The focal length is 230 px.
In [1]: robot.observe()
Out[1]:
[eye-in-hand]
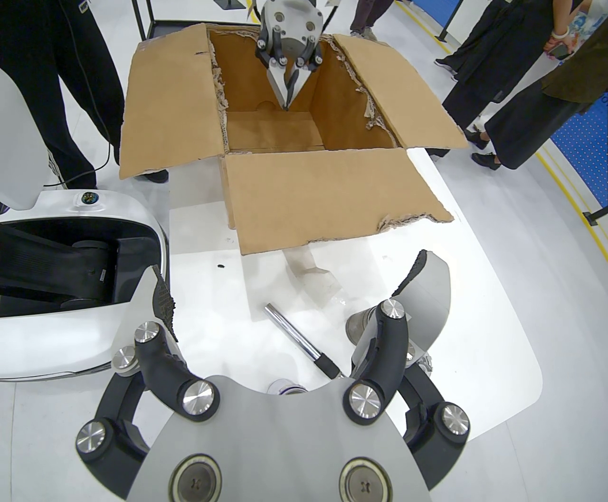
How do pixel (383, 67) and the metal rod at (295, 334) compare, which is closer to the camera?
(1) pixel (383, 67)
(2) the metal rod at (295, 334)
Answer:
(2)
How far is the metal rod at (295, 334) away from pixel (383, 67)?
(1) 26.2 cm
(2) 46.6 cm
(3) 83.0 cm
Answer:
(2)
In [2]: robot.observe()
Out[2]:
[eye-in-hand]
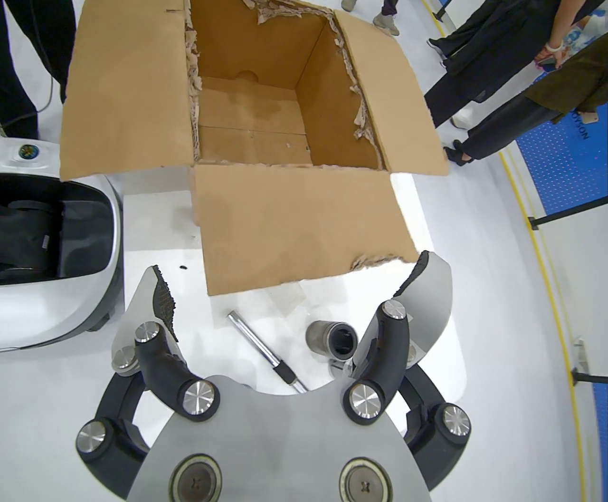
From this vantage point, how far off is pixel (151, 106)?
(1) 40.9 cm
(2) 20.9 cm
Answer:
(2)
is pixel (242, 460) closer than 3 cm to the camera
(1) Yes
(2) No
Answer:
(2)
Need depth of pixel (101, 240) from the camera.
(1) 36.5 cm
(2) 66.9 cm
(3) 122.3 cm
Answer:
(2)
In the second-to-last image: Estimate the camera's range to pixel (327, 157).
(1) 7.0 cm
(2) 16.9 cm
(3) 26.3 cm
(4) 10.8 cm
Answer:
(3)
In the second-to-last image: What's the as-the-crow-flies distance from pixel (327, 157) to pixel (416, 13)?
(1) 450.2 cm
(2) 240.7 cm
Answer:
(1)
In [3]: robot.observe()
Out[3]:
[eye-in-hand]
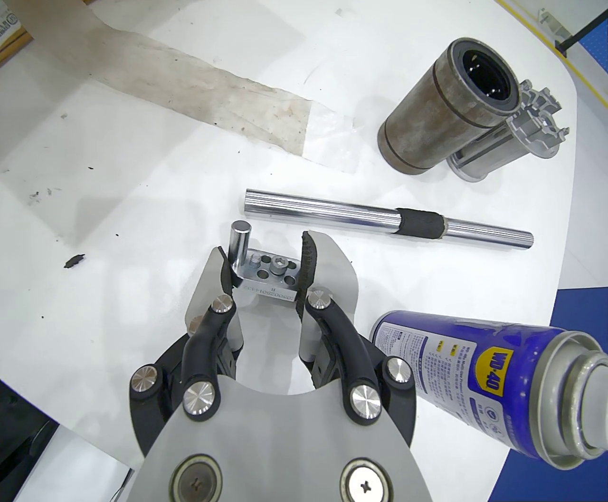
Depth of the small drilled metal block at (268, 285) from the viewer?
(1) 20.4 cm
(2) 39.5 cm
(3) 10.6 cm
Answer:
(3)
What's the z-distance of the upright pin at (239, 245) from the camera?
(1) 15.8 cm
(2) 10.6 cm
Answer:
(2)
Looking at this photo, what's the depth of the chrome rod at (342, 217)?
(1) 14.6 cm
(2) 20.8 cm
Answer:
(1)
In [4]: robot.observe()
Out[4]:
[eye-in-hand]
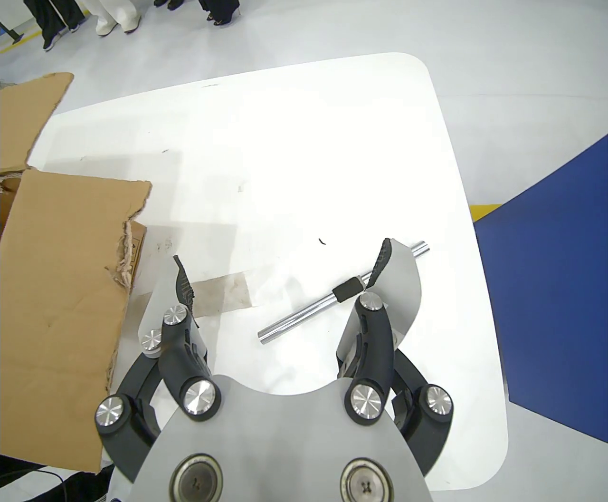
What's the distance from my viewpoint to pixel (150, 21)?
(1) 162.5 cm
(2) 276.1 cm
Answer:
(1)
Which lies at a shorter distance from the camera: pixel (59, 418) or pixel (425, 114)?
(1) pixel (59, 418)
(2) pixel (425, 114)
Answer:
(1)
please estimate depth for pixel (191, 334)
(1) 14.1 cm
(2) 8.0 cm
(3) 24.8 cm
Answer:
(2)
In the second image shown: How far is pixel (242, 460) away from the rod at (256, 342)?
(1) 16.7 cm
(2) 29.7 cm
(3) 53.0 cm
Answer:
(2)
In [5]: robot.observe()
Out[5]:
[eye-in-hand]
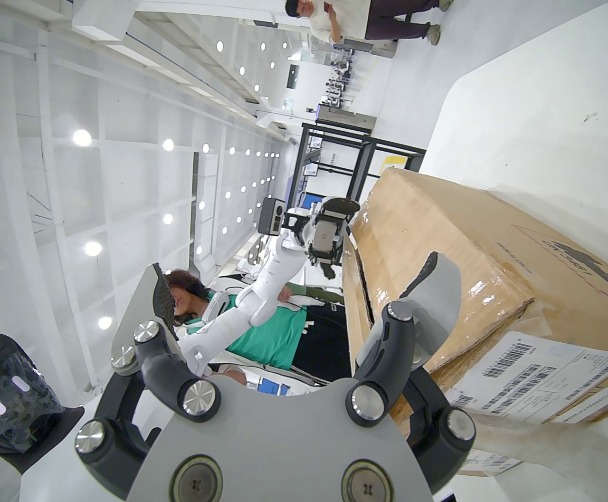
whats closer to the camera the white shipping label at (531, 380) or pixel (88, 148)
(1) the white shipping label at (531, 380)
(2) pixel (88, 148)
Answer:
(1)
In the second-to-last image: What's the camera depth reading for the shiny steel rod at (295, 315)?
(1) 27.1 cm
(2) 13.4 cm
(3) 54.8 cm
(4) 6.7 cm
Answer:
(1)
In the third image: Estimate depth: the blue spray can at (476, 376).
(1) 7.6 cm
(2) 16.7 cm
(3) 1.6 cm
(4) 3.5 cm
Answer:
(1)
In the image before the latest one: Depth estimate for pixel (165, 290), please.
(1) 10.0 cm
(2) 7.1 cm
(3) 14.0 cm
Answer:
(1)
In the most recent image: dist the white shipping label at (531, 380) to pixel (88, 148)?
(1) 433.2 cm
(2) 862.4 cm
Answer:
(1)
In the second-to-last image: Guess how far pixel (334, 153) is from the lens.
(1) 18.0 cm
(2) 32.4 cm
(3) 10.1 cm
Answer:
(2)
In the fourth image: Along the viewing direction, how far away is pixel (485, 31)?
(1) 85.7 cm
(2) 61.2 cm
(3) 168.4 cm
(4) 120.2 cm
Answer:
(4)
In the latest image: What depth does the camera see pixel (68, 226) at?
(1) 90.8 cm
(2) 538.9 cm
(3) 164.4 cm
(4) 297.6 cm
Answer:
(4)
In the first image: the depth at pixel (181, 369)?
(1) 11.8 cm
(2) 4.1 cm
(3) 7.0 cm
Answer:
(3)
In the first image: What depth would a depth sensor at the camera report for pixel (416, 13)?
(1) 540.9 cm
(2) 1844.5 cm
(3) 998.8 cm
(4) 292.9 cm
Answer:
(4)
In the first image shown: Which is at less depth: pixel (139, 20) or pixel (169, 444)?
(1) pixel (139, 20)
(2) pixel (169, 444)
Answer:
(2)
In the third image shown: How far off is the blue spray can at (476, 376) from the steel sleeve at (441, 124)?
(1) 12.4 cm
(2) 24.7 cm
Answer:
(1)
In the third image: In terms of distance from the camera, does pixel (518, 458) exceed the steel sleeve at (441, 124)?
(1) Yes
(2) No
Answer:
(1)
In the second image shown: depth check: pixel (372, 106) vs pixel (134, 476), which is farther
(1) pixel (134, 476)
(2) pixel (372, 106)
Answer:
(2)
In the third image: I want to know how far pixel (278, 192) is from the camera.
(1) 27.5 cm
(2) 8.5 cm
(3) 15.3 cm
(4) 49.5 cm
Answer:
(3)
